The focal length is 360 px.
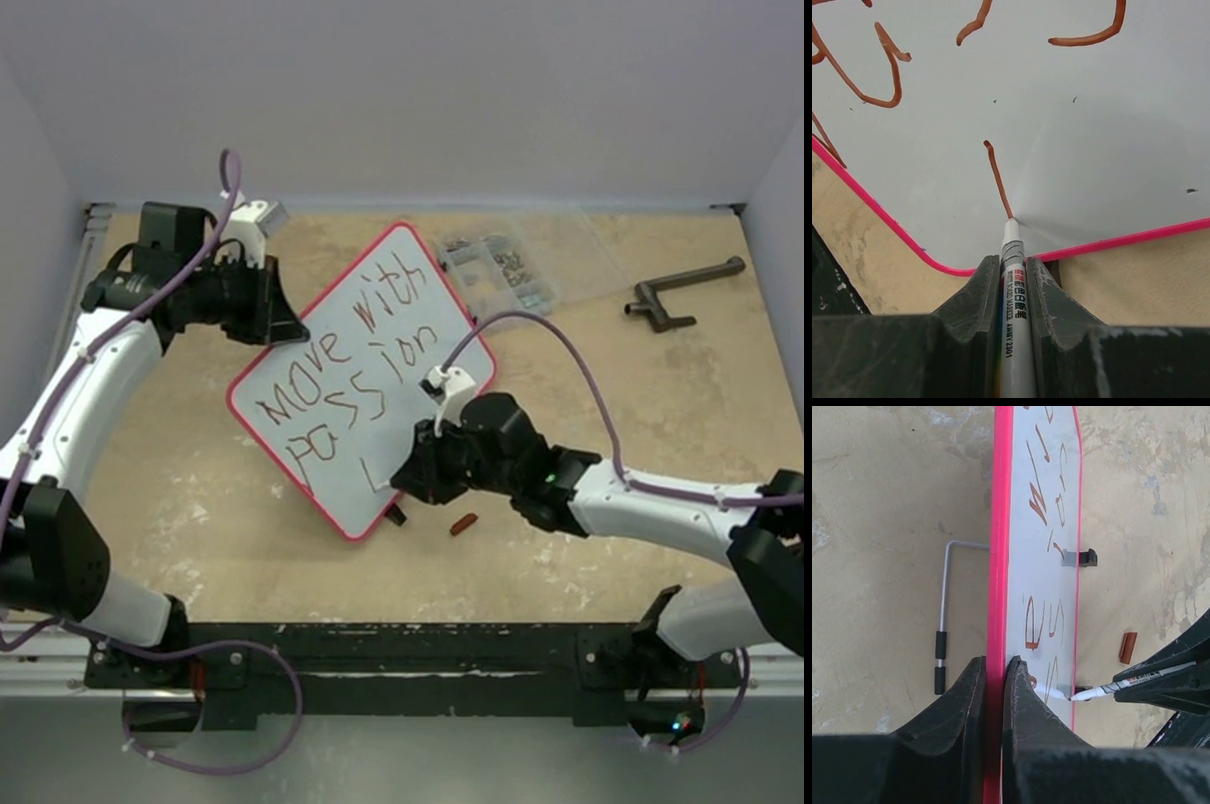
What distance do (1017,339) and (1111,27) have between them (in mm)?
100

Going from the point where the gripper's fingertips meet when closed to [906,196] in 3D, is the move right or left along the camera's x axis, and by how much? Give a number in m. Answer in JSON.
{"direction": "left", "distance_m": 0.057}

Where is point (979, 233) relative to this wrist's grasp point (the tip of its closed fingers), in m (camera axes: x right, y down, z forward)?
(-0.020, -0.009, 0.054)

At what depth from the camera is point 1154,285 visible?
19.8 cm

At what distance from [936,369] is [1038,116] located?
119mm

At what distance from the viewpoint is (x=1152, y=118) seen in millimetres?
137

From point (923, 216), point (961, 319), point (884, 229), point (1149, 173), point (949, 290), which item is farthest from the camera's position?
point (884, 229)

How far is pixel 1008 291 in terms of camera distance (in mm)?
108

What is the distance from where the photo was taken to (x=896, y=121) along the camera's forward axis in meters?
0.158

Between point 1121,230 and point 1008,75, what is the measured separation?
0.098 meters

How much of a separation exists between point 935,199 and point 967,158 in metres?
0.035

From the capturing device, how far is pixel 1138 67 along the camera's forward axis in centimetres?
12.4

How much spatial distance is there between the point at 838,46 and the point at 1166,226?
0.165 metres

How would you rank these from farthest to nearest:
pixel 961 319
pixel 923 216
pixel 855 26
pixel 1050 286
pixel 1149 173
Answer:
1. pixel 923 216
2. pixel 1149 173
3. pixel 855 26
4. pixel 1050 286
5. pixel 961 319

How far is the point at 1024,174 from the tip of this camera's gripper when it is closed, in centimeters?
4.4

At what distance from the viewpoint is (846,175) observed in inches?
7.33

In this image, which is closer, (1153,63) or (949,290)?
(1153,63)

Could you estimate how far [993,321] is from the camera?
0.088 metres

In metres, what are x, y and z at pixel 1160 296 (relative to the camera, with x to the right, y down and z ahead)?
(0.083, 0.054, 0.197)

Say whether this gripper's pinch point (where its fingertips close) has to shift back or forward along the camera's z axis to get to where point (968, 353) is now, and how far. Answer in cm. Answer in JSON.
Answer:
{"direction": "back", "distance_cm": 10.0}

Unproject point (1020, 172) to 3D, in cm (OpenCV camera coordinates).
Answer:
(0.4, -1.2, 16.7)

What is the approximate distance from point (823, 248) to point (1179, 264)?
0.305m

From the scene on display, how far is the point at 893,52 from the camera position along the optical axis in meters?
0.136

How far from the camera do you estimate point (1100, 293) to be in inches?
8.37

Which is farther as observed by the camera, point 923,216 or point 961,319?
point 923,216

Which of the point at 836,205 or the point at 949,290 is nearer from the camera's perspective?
the point at 949,290

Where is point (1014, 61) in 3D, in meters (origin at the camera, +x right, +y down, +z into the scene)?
(0.001, -0.050, 0.131)
